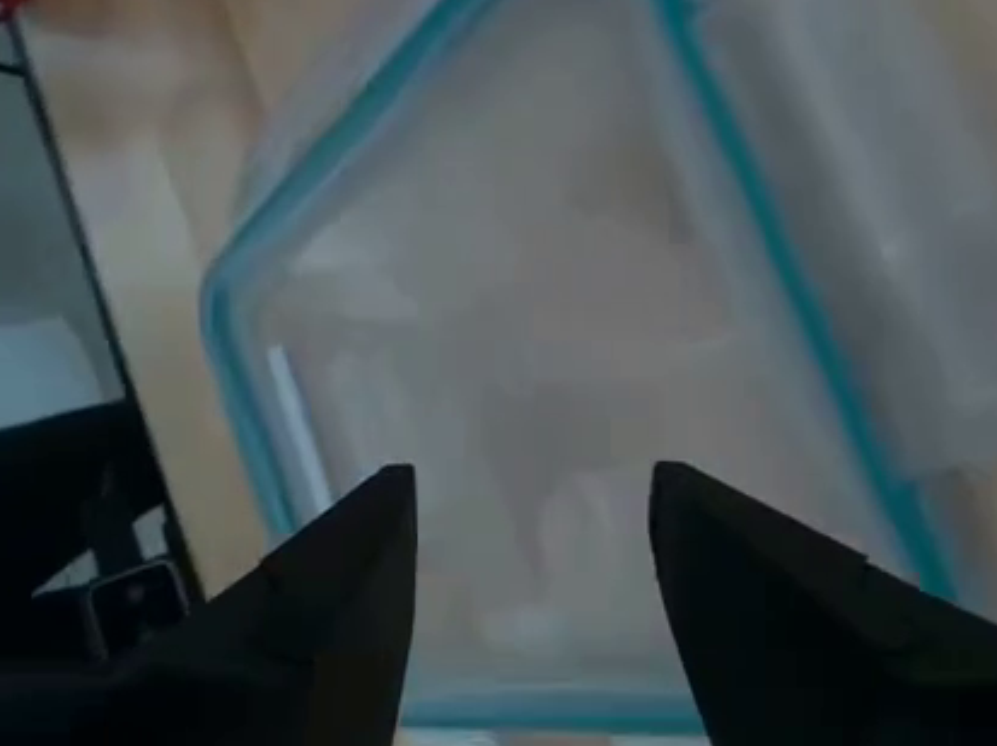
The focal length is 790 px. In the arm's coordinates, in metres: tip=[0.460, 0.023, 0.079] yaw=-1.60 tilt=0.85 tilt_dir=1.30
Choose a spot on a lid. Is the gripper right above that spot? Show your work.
Lid: pixel (512, 315)
Where the gripper would land: (779, 403)
Error right in the picture ≈ -0.072 m
Error up in the picture ≈ 0.012 m
Picture right, in the arm's axes = (cos(yaw), sin(yaw)) = (cos(-1.60), sin(-1.60)) = (-0.029, -1.000)
Picture up, in the arm's axes = (-sin(yaw), cos(yaw)) = (1.000, -0.029)
Move = error right * picture right + error up * picture up = -0.072 * (-0.029, -1.000) + 0.012 * (1.000, -0.029) = (0.014, 0.072) m
New position = tip + move = (0.460, 0.023) + (0.014, 0.072) = (0.474, 0.095) m
Length of the move = sqrt(0.014^2 + 0.072^2) = 0.073 m
Lined up (within 0.02 m)? 0.073 >= 0.02, so no
